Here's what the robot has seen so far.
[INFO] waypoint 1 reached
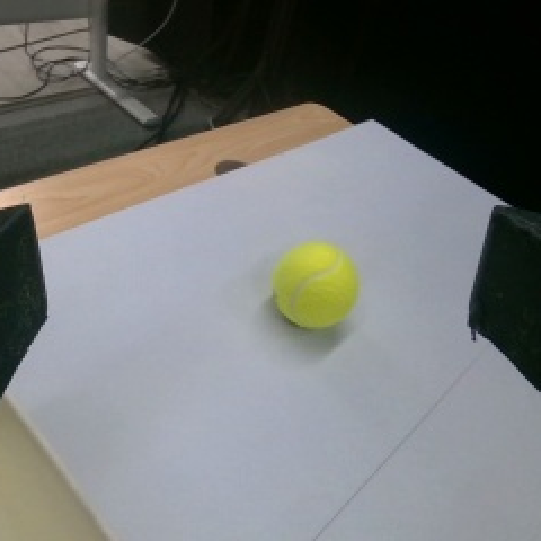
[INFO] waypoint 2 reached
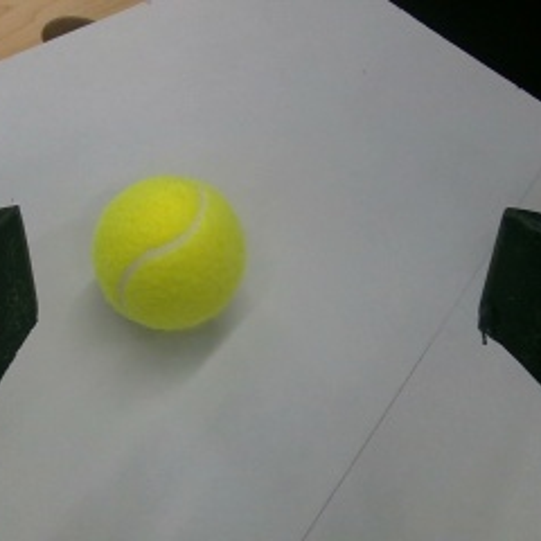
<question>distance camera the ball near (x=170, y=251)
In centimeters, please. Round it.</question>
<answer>18 cm</answer>
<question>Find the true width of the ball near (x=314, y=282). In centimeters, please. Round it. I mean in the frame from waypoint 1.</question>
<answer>6 cm</answer>
